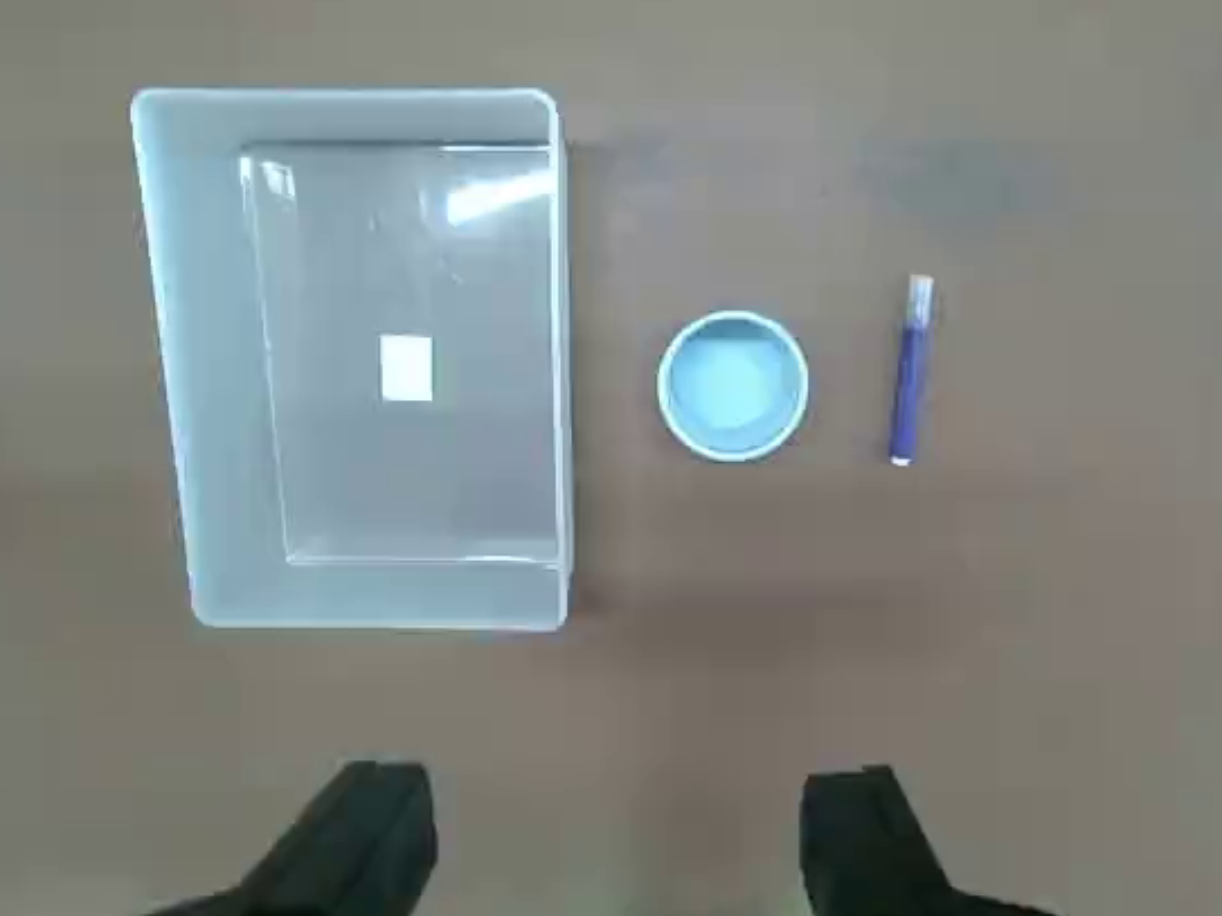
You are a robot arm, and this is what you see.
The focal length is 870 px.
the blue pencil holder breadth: 10.2 cm
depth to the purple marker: 60.6 cm
